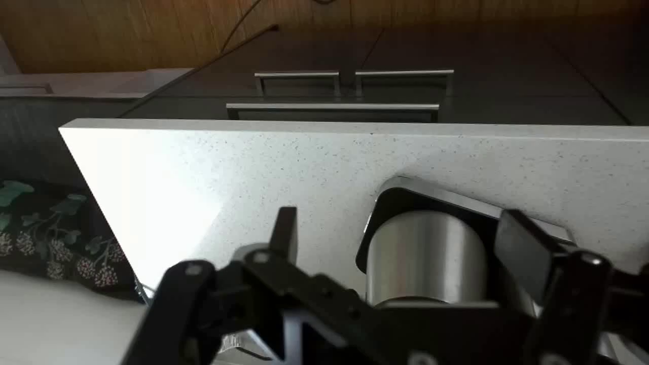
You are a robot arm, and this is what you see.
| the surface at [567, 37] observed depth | 0.910 m |
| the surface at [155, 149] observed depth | 0.594 m |
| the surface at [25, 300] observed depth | 1.172 m |
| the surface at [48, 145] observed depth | 1.331 m |
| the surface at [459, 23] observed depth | 1.205 m |
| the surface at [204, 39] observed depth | 1.486 m |
